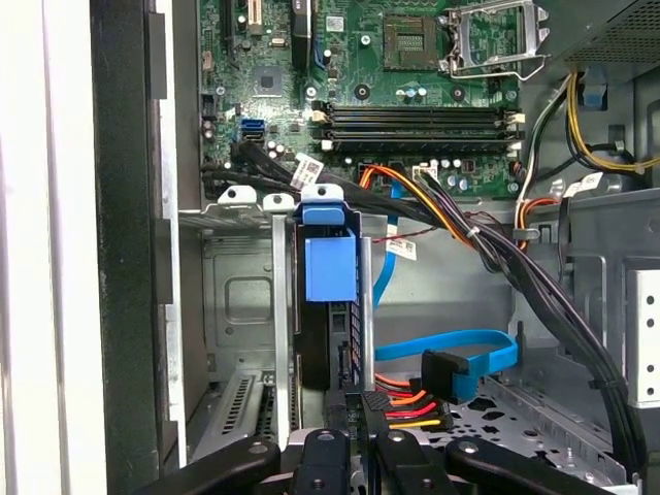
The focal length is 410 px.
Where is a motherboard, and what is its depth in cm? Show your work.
Position in the image: (342, 83)
Edge pixels: (200, 98), (518, 98)
Size in pixels = 518 - 200 = 318 px
True size ≈ 24.5 cm
Depth = focal length · true size / size in pixels = 410 · 24.5 / 318 = 31.6 cm
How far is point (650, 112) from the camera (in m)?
0.329
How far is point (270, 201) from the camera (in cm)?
16.6
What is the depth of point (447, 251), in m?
0.340
